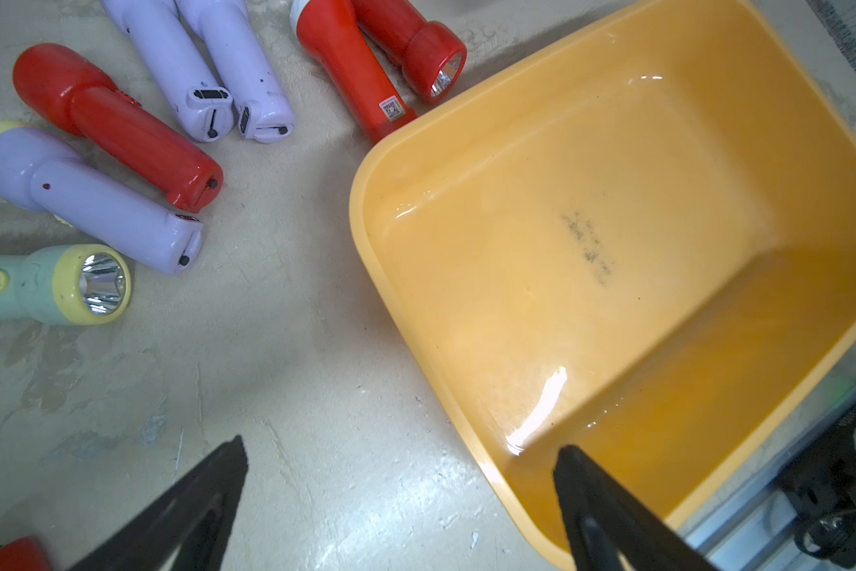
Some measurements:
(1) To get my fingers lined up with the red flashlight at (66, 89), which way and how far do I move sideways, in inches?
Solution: left 8.3
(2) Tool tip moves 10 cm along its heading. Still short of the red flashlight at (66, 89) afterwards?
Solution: yes
